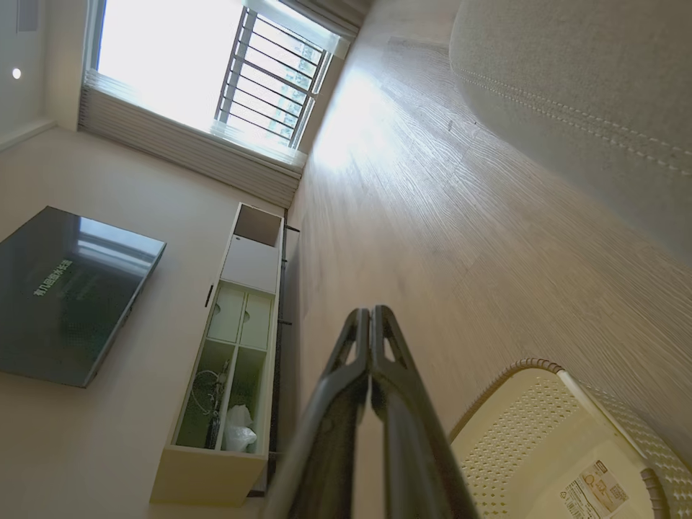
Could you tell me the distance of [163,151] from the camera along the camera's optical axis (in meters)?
3.29

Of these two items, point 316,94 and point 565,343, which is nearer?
point 565,343

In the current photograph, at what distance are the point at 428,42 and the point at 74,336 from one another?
1960 millimetres

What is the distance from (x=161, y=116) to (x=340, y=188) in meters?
2.07

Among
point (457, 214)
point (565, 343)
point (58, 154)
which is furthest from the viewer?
point (58, 154)

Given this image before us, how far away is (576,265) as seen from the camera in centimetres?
53.6

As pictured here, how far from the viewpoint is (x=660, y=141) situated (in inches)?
6.39

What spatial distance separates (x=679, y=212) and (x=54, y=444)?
6.073 ft

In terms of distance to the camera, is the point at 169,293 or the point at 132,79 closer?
the point at 169,293

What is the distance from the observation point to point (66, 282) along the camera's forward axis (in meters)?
1.82

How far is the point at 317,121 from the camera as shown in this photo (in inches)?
134.69

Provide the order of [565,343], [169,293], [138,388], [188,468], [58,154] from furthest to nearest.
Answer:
[58,154] > [169,293] > [138,388] > [188,468] > [565,343]

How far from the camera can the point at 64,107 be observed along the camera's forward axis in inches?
119.90

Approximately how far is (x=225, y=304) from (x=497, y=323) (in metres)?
1.42

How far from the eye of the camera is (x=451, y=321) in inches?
30.51

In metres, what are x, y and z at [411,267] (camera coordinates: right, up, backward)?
(0.189, -0.024, -1.005)

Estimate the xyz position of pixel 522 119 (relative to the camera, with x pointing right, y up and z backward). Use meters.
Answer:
(0.155, 0.123, -0.302)

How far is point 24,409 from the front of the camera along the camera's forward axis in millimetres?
1385

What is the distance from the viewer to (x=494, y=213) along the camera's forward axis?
744 millimetres

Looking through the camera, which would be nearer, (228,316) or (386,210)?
(386,210)

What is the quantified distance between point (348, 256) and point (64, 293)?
139.3 centimetres

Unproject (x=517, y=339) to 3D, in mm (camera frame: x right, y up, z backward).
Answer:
(296, -138, -599)

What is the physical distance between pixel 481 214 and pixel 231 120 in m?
3.22
